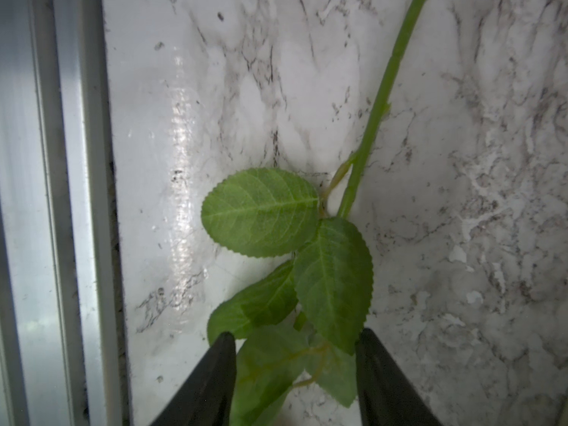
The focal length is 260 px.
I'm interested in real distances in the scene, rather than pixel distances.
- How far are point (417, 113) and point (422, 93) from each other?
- approximately 0.8 centimeters
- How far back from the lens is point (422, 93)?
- approximately 11.1 centimeters
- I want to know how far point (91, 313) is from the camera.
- approximately 12.9 centimeters
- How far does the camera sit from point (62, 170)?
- approximately 11.7 centimeters
